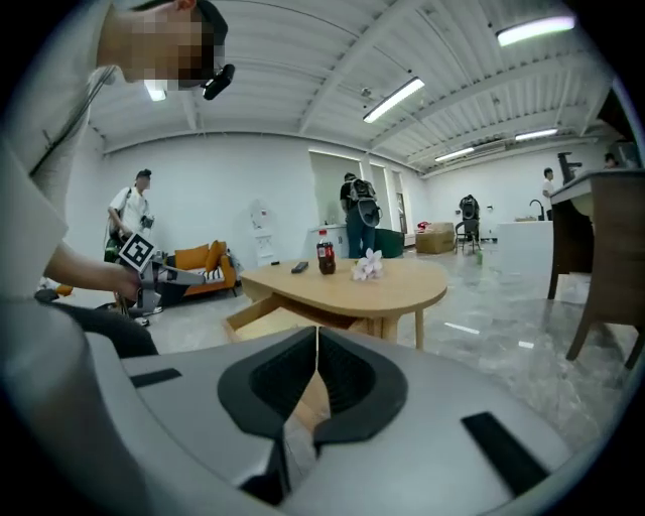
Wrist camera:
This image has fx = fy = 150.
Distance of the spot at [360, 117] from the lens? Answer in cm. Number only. 239.4
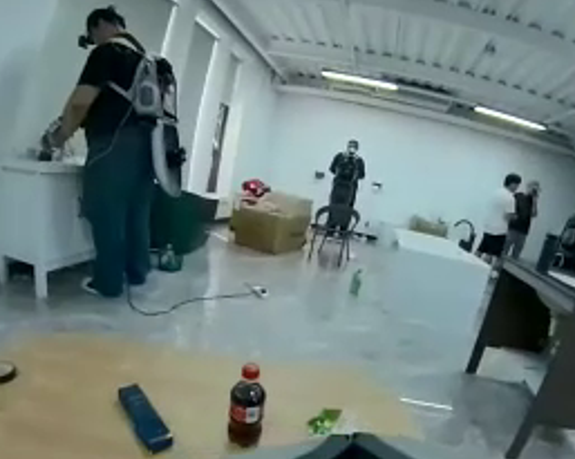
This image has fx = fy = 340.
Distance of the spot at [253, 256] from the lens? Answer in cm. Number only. 374.9
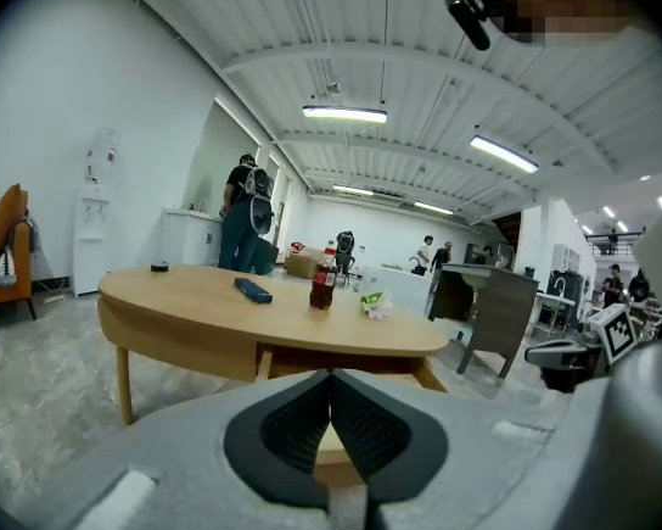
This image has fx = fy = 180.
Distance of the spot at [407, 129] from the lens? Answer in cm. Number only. 260.0
